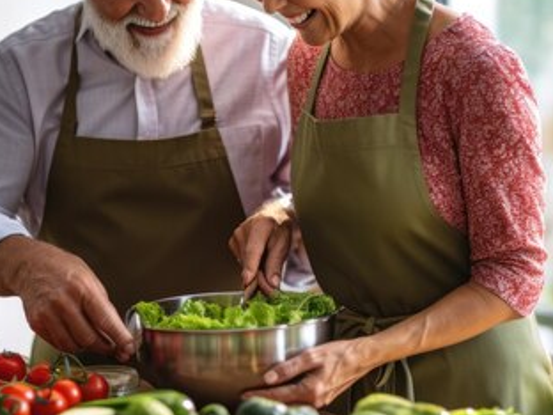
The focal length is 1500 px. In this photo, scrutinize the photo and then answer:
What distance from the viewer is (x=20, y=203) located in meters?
2.90

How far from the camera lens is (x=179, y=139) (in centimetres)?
286

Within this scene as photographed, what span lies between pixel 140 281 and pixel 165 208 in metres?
0.15

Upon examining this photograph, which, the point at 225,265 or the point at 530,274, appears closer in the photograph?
the point at 530,274

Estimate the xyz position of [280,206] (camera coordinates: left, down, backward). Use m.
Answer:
(-0.01, 0.00, -2.78)

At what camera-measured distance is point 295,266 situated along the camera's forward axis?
2881 mm

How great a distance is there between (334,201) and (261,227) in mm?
140

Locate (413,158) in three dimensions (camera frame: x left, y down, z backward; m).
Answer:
(-0.23, -0.08, -2.51)

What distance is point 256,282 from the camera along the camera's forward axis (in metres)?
2.56

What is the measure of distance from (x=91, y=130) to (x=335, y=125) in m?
0.54

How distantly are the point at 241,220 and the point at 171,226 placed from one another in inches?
5.6

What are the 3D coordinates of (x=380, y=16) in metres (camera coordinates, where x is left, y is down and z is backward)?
(-0.18, -0.33, -2.57)

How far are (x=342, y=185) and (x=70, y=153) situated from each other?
0.58 m

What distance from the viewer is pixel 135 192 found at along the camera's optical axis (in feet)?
9.33

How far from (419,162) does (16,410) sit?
785mm

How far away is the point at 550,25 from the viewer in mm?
4381

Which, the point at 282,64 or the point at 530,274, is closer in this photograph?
the point at 530,274

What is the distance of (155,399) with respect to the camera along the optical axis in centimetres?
203

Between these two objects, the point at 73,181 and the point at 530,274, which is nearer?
the point at 530,274

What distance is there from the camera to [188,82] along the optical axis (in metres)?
2.91

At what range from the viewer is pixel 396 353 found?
2373 millimetres
